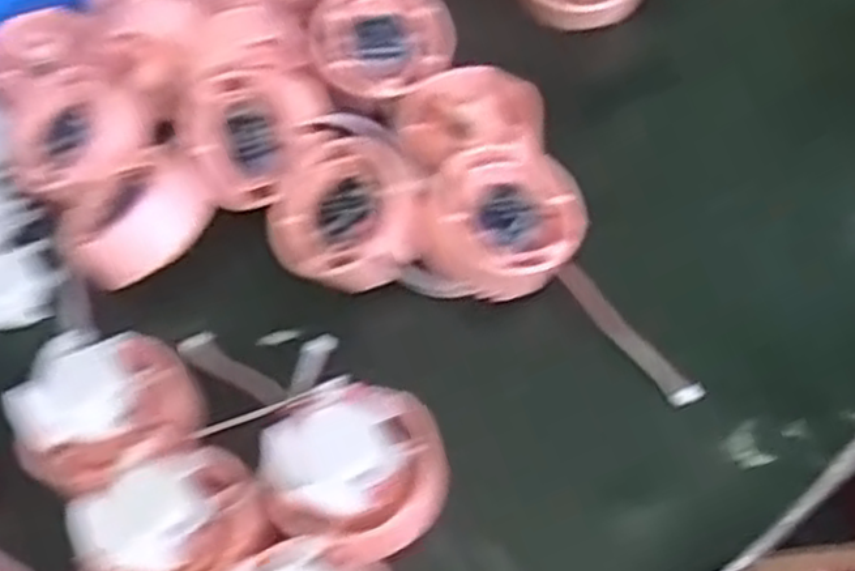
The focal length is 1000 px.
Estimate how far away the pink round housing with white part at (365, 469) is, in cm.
33.1
